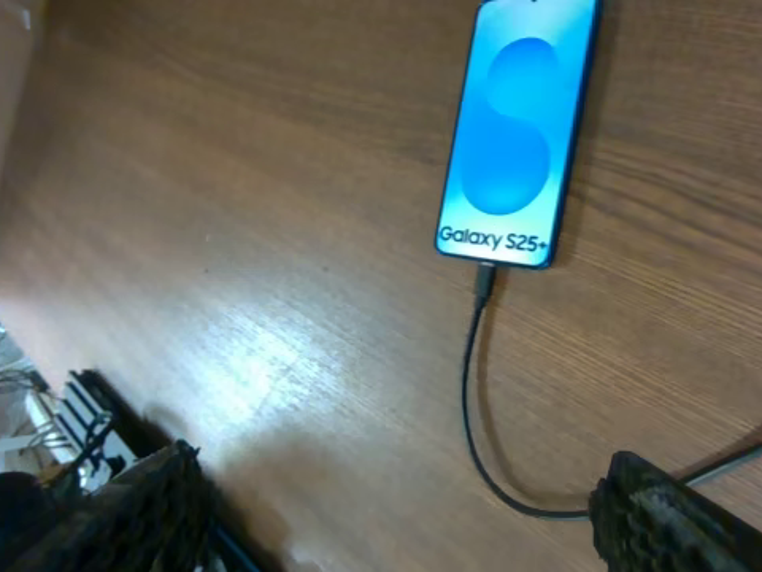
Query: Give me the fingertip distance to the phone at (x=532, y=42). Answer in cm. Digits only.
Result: 27.7
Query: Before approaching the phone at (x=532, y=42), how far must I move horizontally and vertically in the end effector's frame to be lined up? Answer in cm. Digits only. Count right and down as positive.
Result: 7.1, -7.5
